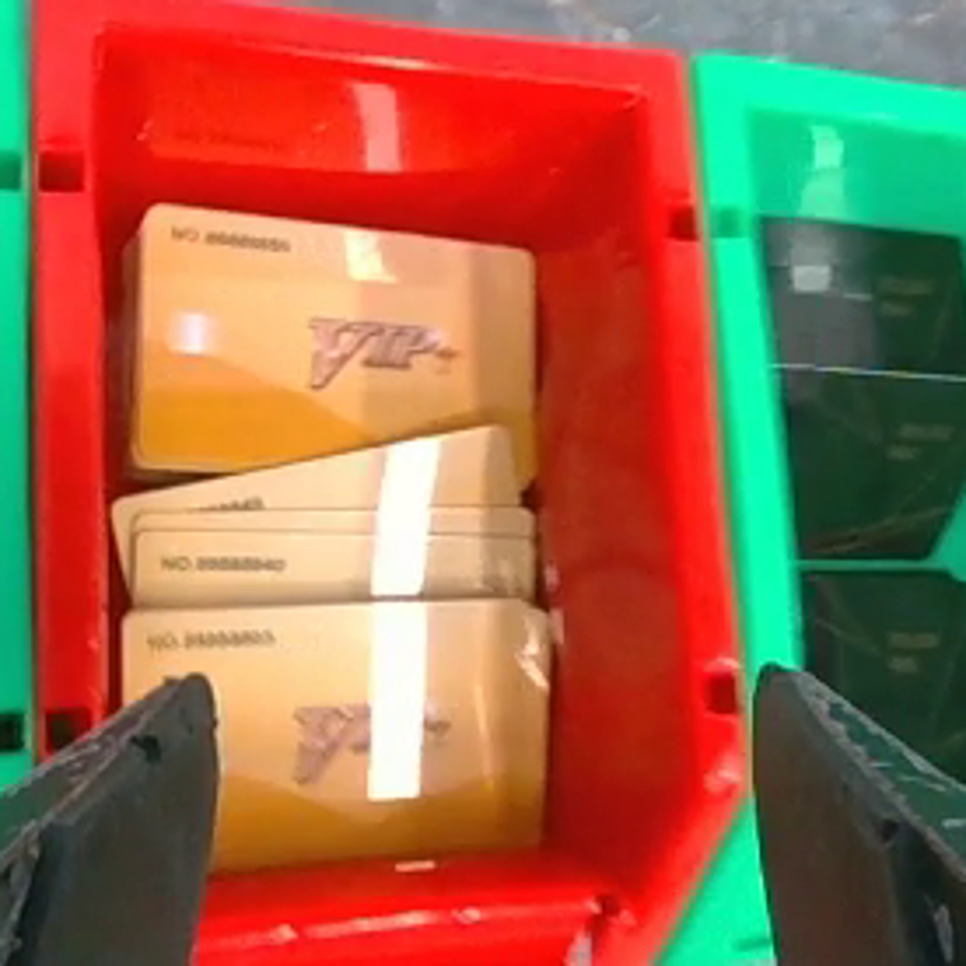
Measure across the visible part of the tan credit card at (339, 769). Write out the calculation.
Physical span ≈ 5.2 cm
Opposite edges: (334, 608), (342, 859)
Span in the image = √((342 − 334)² + (859 − 608)²) = 251 px
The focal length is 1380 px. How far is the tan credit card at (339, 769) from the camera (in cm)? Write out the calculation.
Distance = focal length × physical span ÷ span in the image = 1380 × 5.2 ÷ 251 = 28.6 cm
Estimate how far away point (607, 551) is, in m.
0.279
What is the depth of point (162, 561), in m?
0.274
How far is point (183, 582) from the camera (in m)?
0.275
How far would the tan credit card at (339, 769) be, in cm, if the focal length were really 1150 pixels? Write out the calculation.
Distance = focal length × physical span ÷ span in the image = 1150 × 5.2 ÷ 251 = 23.8 cm
